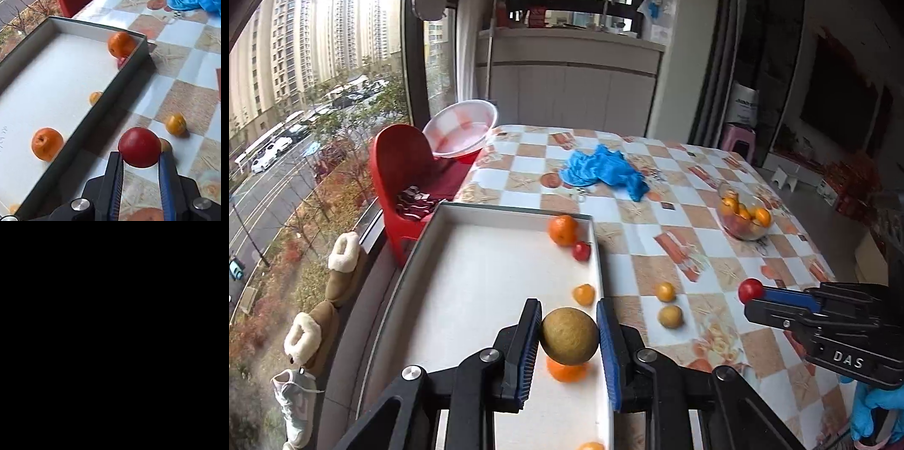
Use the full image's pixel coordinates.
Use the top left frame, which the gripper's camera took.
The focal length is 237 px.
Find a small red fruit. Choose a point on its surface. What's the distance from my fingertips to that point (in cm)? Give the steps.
Where the fingertips would meet: pixel (141, 165), depth ≈ 12.9 cm
Small red fruit: pixel (140, 146), depth ≈ 11.6 cm
Ahead = object depth − fingertip depth = 11.6 − 12.9 = -1.3 cm
Right of the fingertips ≈ -0.1 cm
Down from the fingertips ≈ -1.4 cm
Distance = √(ahead² + right² + down²) = √((-1.3)² + (-0.1)² + (-1.4)²) = 1.9 cm
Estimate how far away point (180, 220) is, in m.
0.07
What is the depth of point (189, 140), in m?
0.24
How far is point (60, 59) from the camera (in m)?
0.36
